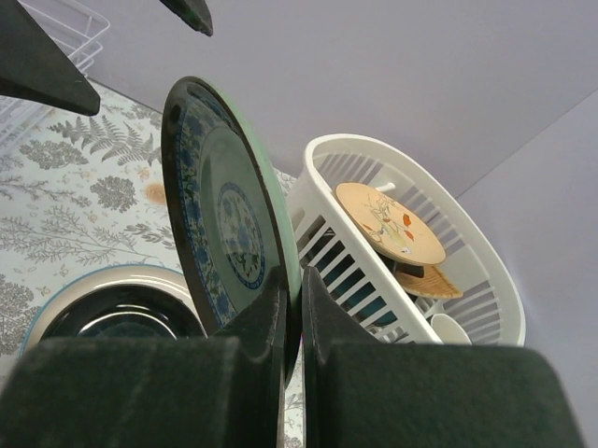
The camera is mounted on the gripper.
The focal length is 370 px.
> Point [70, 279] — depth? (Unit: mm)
It's about 399 mm away.
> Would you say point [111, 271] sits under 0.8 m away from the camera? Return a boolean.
True
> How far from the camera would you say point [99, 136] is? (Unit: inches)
21.2 in or so.
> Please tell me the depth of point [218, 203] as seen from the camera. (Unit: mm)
Maybe 200 mm.
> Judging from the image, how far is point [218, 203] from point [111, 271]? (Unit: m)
About 0.262 m, straight-line.
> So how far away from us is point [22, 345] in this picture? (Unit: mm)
321 mm or so.
